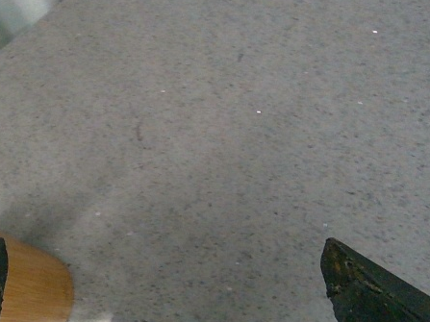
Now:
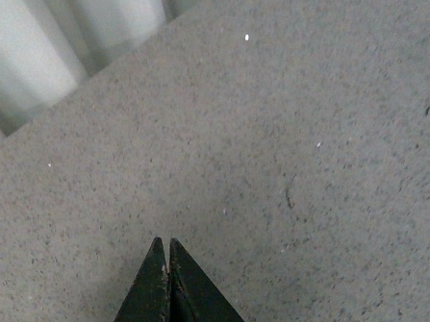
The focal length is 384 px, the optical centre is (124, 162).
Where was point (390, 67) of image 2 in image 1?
[217, 28]
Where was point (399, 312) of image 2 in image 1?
[210, 205]
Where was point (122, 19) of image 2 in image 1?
[15, 6]
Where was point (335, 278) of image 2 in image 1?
[167, 187]
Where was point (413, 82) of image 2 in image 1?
[231, 38]
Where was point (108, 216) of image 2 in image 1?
[3, 164]
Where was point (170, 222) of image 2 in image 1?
[50, 162]
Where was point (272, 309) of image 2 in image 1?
[123, 215]
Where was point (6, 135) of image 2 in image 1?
out of view
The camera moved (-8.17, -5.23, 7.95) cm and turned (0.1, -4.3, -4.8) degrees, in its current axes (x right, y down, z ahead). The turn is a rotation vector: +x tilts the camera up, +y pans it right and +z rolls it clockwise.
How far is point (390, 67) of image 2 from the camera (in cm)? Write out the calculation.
Match in image 1: (217, 28)
Lens distortion: small
With the camera's turn undone = (217, 28) rotated by (-0.1, 4.3, 4.8) degrees = (259, 35)
Shift in x = 259 - 390 = -131 px
Pixels from centre = 259 - 124 = 135 px
Depth = (focal length * move right - pixels from centre * move ahead) / shift = (384 * (-8.17) - 135 * 7.95) / (-131) = (-3137.28 - 1073.25) / (-131) = -4210.53 / (-131) = 32.1 cm
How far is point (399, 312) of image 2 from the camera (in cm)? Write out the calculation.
Match in image 1: (210, 205)
Lens distortion: small
With the camera's turn undone = (210, 205) rotated by (-0.1, 4.3, 4.8) degrees = (237, 215)
Shift in x = 237 - 399 = -162 px
Pixels from centre = 237 - 124 = 113 px
Depth = (focal length * move right - pixels from centre * move ahead) / shift = (384 * (-8.17) - 113 * 7.95) / (-162) = (-3137.28 - 898.35) / (-162) = -4035.63 / (-162) = 24.9 cm
